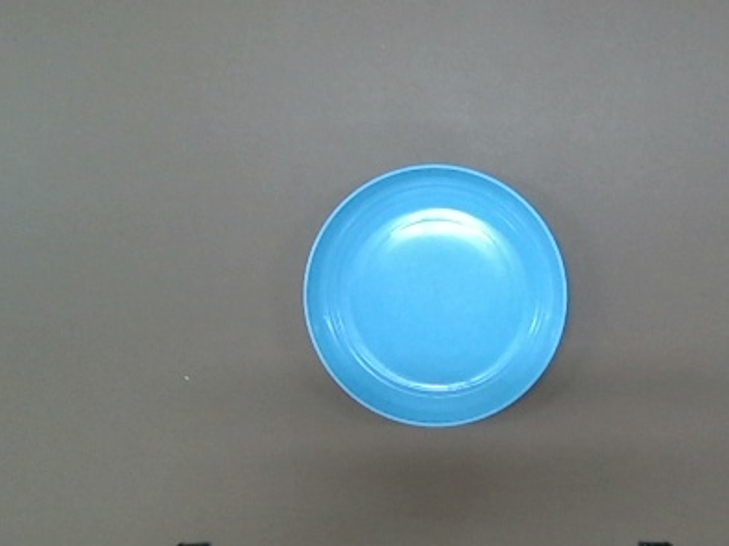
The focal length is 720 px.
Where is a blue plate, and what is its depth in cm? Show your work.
Pixel: (436, 296)
Edge pixels: (303, 296), (567, 296)
Size in the image = 567 - 303 = 264 px
Actual size ≈ 19.7 cm
Distance from the camera = focal length * actual size / size in the image = 720 * 19.7 / 264 = 53.7 cm
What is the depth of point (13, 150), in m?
0.56
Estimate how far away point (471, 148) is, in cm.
54.9
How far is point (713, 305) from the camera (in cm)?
55.6
